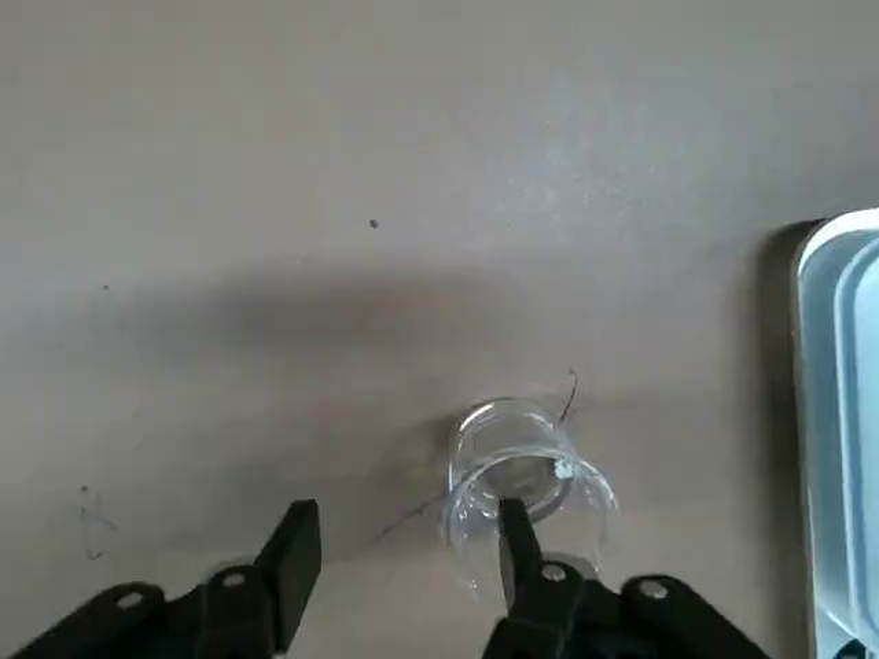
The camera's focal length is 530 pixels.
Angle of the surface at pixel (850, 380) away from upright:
79 degrees
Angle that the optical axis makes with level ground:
82 degrees
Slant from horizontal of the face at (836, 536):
76 degrees
